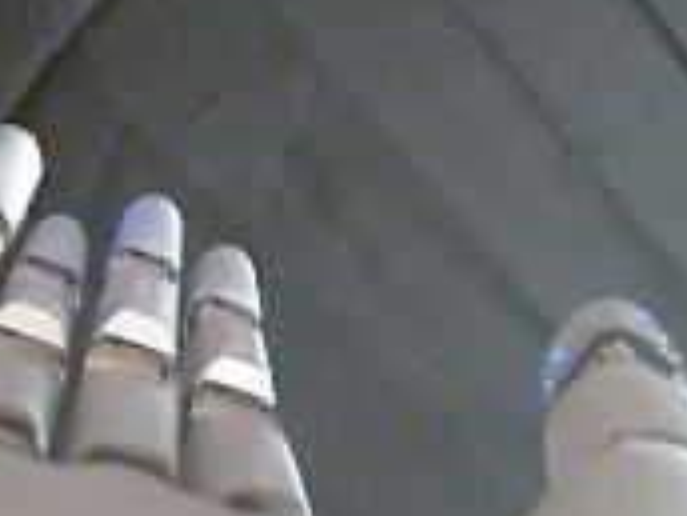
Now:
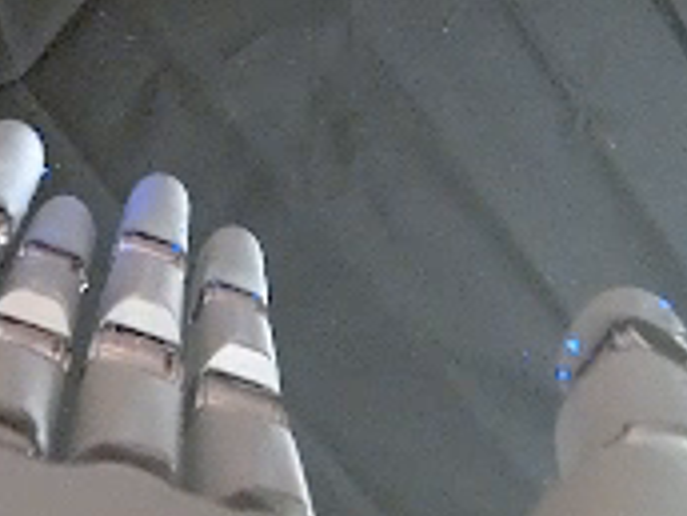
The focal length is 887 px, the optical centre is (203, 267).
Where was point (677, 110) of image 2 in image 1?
[680, 130]
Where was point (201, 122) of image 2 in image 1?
[170, 188]
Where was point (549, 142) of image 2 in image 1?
[545, 177]
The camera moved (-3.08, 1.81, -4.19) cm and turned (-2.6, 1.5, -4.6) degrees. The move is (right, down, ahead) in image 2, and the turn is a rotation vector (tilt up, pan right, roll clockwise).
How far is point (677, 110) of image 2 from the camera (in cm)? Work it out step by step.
In image 1: (680, 130)
Lens distortion: small, but non-square pixels can throw off triangulation
Depth ≈ 63.9 cm
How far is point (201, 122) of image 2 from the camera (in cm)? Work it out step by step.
In image 1: (170, 188)
Lens distortion: small, but non-square pixels can throw off triangulation
Depth ≈ 62.7 cm
